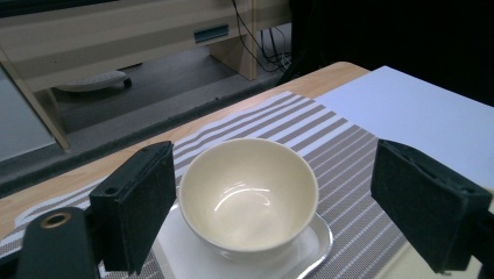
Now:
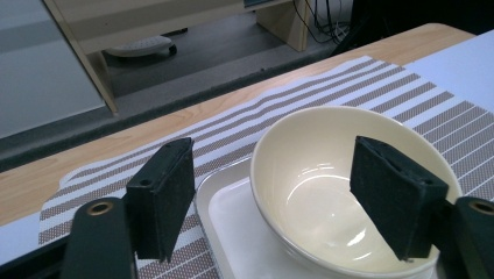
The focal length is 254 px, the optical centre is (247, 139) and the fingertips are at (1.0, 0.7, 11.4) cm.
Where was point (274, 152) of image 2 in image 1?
[199, 179]
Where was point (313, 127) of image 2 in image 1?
[231, 155]
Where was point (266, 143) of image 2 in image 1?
[192, 172]
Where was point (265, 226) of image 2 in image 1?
[195, 237]
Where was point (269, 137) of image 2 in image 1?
[194, 167]
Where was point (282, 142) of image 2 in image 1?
[206, 169]
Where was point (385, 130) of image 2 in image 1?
[284, 156]
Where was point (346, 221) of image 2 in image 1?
[260, 222]
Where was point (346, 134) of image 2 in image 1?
[257, 158]
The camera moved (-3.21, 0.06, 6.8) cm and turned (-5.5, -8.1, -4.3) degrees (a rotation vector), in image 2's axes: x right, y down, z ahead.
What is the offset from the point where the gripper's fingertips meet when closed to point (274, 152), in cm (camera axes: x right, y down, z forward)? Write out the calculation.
Match in image 1: (199, 179)
Lens distortion: small
Without the rotation = (199, 179) rotated by (5.5, 8.1, 4.3) degrees = (234, 152)
Shift in x = 234 − 274 = -40 px
Pixels from centre = 234 − 247 = -13 px
Depth = (focal length × move right − pixels from centre × move ahead) ÷ shift = (254 × (-3.21) − (-13) × 6.8) ÷ (-40) = (-815.34 − (-88.4)) ÷ (-40) = -726.94 ÷ (-40) = 18.2 cm
Right of the camera = (x − centre x) × depth ÷ focal length = (274 − 247) × 18.2 ÷ 254 = 1.9 cm
Down from the camera = (y − centre y) × depth ÷ focal length = (152 − 139) × 18.2 ÷ 254 = 0.9 cm
Offset = (right, down, depth) − fingertips = (1.9, 0.9, 18.2) − (1.0, 0.7, 11.4) = (0.9, 0.2, 6.8) cm
Between the fingers? no
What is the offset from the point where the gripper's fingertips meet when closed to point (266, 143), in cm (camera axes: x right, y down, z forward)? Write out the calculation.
Match in image 1: (192, 172)
Lens distortion: small
Without the rotation = (192, 172) rotated by (5.5, 8.1, 4.3) degrees = (228, 144)
Shift in x = 228 − 266 = -38 px
Pixels from centre = 228 − 247 = -19 px
Depth = (focal length × move right − pixels from centre × move ahead) ÷ shift = (254 × (-3.21) − (-19) × 6.8) ÷ (-38) = (-815.34 − (-129.2)) ÷ (-38) = -686.14 ÷ (-38) = 18.1 cm
Right of the camera = (x − centre x) × depth ÷ focal length = (266 − 247) × 18.1 ÷ 254 = 1.4 cm
Down from the camera = (y − centre y) × depth ÷ focal length = (143 − 139) × 18.1 ÷ 254 = 0.3 cm
Offset = (right, down, depth) − fingertips = (1.4, 0.3, 18.1) − (1.0, 0.7, 11.4) = (0.4, -0.4, 6.7) cm
Between the fingers? no
